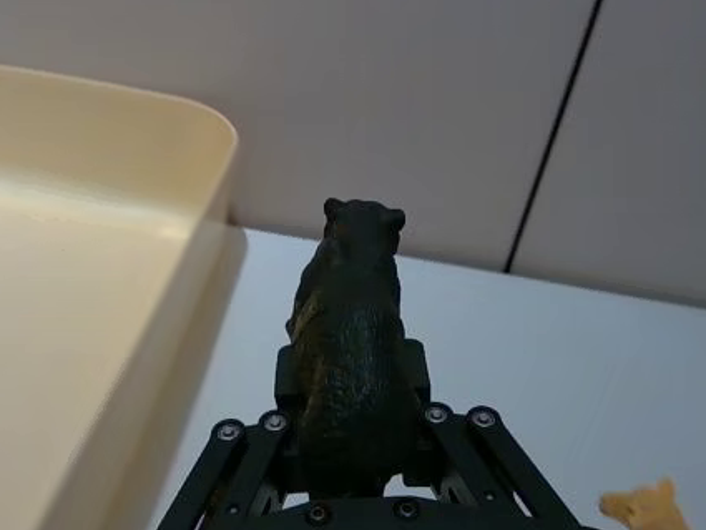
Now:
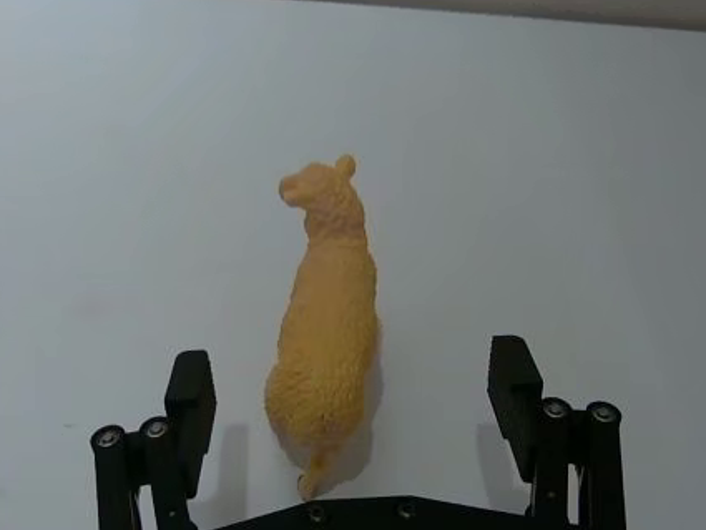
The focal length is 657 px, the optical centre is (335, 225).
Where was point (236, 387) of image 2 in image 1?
out of view
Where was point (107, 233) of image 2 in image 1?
hidden
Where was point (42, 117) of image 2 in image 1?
hidden
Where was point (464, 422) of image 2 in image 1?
out of view
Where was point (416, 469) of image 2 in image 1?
out of view
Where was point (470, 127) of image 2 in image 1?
[699, 427]
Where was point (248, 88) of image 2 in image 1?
[485, 363]
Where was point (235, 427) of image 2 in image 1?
out of view
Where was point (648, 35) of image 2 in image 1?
out of view
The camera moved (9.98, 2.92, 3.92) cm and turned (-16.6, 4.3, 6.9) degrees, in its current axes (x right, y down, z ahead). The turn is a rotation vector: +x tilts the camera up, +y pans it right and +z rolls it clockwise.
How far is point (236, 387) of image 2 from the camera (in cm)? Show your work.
Same point in image 1: out of view, so can't triangulate
Estimated depth ≈ 21.8 cm
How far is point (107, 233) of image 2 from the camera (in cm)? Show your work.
Same point in image 1: hidden, so can't triangulate
Estimated depth ≈ 25.6 cm
